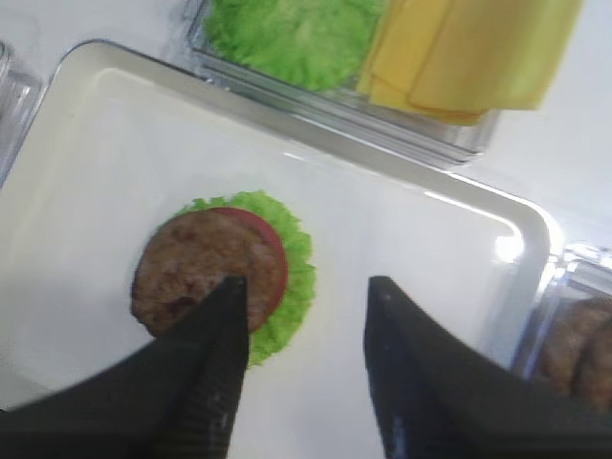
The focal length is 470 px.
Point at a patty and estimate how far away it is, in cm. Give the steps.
Position in the image: (201, 248)
Endpoints: (135, 275), (280, 268)
Size in the image = sqrt((280 - 135)**2 + (275 - 268)**2) = 145 px
Actual size ~ 9.3 cm
Distance from the camera = focal length * actual size / size in the image = 470 * 9.3 / 145 = 30.1 cm
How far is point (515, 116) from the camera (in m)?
0.34
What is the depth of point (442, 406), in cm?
6.1
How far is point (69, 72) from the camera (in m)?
0.34
